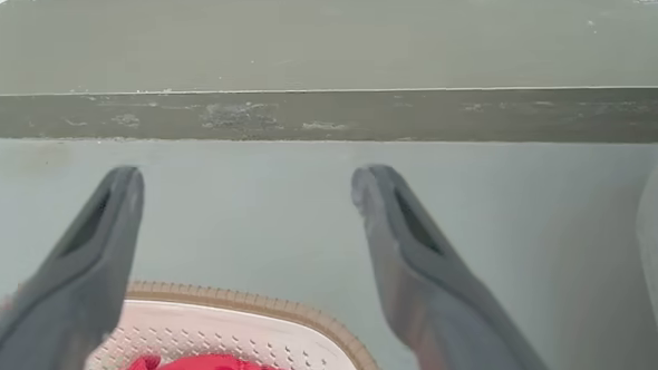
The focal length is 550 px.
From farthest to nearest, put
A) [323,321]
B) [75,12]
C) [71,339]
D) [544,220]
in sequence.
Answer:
1. [75,12]
2. [544,220]
3. [323,321]
4. [71,339]

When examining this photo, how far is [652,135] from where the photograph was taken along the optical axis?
21.38 inches

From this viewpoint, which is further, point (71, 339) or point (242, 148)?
point (242, 148)

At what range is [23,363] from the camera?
6.5 cm

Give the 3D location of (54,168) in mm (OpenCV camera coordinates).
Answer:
(-320, -17, 597)

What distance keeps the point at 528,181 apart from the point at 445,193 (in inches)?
2.90

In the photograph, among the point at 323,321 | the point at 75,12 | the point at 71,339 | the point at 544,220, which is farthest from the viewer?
the point at 75,12

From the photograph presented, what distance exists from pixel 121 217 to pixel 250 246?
1.412 feet

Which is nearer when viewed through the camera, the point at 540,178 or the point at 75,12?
the point at 540,178

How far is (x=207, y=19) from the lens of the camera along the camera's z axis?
0.625 m

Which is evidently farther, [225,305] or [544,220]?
[544,220]

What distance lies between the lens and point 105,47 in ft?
2.002

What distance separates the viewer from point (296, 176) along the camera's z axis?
0.562 m

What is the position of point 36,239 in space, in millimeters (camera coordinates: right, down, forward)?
(-309, 60, 542)

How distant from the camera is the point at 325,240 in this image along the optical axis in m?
0.515

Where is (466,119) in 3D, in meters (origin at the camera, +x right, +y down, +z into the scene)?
(0.130, -0.063, 0.547)

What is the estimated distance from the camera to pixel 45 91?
56.7 cm

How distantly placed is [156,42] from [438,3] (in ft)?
1.046

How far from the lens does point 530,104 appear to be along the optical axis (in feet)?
1.724

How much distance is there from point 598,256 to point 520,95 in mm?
149

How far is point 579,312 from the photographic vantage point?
0.460m

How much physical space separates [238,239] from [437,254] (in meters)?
0.447

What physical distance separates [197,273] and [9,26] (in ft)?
1.482
